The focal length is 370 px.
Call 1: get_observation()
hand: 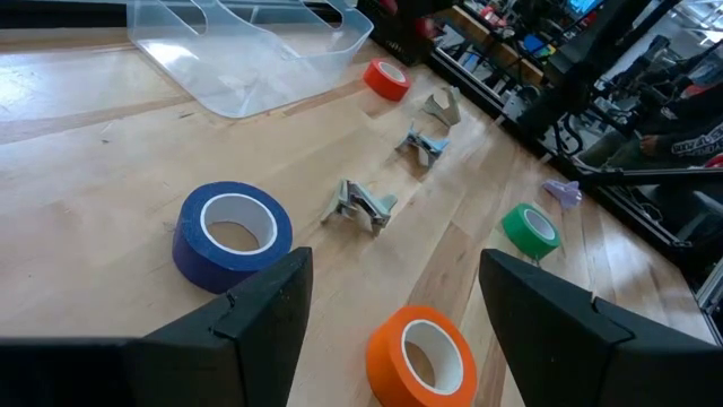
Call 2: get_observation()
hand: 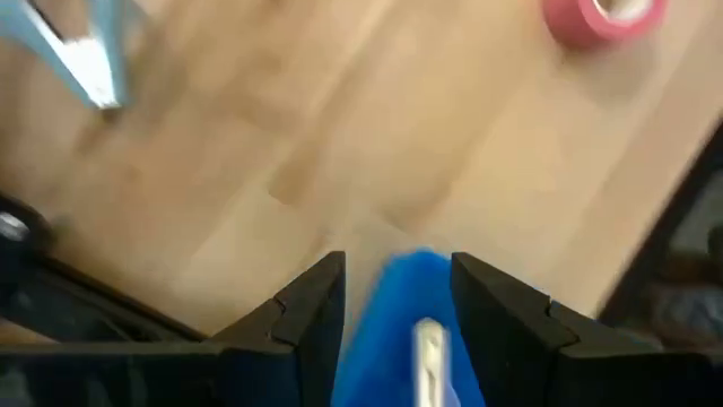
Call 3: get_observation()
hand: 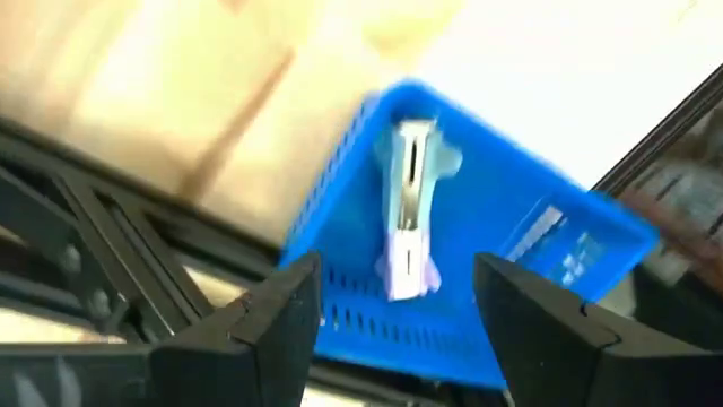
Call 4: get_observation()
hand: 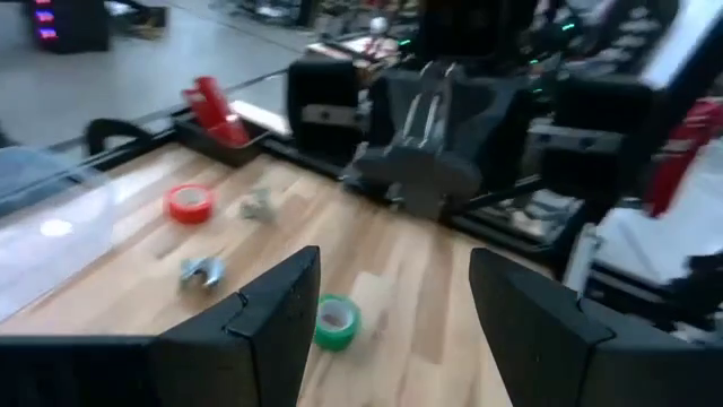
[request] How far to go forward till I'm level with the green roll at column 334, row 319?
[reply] Approx. 256 mm.
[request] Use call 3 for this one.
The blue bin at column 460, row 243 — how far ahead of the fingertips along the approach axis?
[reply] Approx. 100 mm.
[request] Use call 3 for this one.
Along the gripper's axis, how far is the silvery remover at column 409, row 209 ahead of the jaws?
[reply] Approx. 63 mm.
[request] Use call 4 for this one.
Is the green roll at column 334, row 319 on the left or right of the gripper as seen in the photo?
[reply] Left.
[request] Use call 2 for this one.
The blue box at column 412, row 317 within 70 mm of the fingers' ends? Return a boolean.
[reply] False
